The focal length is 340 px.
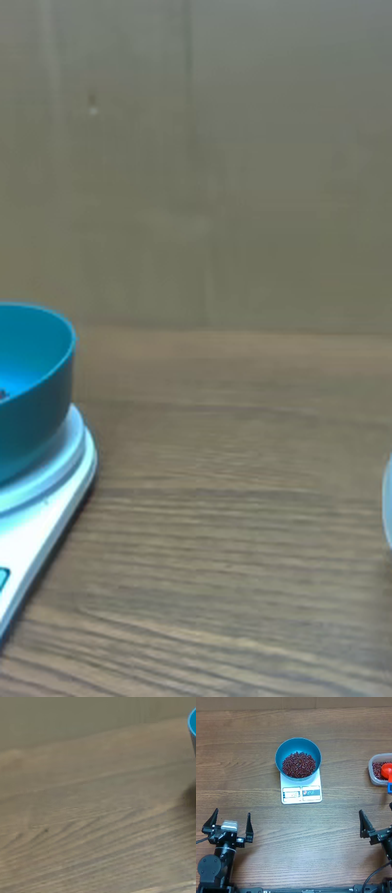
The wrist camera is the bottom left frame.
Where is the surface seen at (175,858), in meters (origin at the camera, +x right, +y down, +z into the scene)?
(0.074, 0.061, 0.332)

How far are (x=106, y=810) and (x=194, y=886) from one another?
14.5cm

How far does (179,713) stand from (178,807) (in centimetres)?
28.3

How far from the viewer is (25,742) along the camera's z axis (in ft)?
1.996

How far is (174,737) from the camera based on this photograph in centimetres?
55.1

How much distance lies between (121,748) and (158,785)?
0.420 ft

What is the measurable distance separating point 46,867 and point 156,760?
0.780 ft

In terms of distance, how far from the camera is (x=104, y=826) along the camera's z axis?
1.274 feet

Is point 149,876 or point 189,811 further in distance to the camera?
point 189,811

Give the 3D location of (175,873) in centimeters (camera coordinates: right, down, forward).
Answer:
(7.0, 7.1, 31.7)

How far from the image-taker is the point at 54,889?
32.1 centimetres

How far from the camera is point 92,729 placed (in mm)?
614

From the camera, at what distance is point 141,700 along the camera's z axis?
0.599m

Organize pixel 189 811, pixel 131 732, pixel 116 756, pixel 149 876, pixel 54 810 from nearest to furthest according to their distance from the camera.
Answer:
1. pixel 149 876
2. pixel 189 811
3. pixel 54 810
4. pixel 116 756
5. pixel 131 732

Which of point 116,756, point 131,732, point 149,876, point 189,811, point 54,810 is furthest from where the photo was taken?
point 131,732

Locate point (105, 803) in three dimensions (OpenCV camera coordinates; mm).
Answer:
(9, 10, 426)

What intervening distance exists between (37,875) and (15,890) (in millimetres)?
25

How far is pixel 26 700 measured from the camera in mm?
569

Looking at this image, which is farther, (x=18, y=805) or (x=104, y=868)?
(x=18, y=805)

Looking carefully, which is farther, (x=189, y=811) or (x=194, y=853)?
(x=189, y=811)

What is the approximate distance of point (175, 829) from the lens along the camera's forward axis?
0.366m

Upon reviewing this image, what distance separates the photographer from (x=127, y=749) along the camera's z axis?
1.772 ft

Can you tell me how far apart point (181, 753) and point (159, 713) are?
0.143 metres
